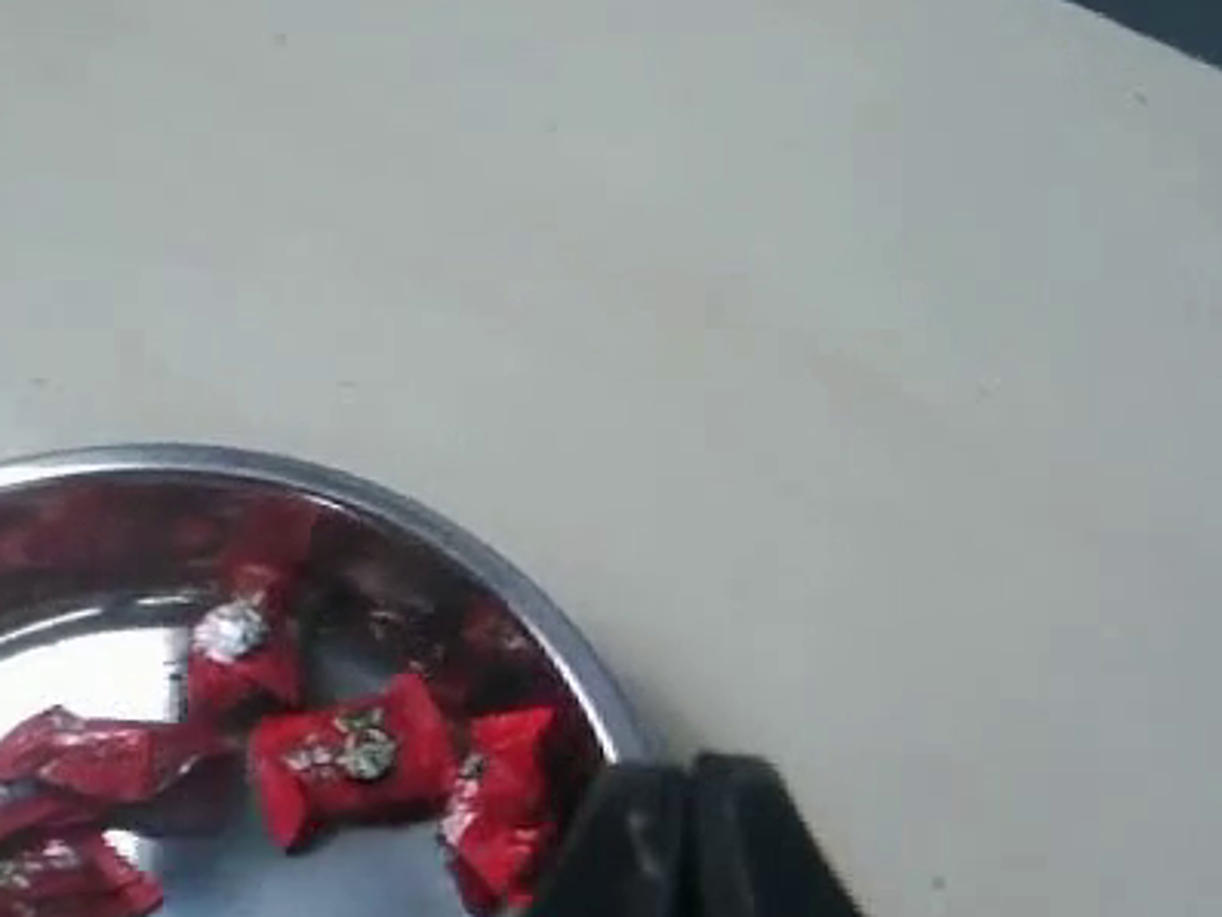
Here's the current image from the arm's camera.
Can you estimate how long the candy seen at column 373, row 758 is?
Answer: About 0.040 meters
